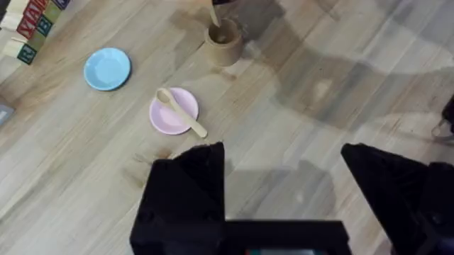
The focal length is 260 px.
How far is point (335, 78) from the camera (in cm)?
43.1
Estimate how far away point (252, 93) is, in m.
0.430
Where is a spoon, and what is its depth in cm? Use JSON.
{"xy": [164, 96], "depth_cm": 42.1}
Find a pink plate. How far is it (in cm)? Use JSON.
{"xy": [167, 123], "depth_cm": 41.8}
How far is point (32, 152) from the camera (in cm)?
42.1
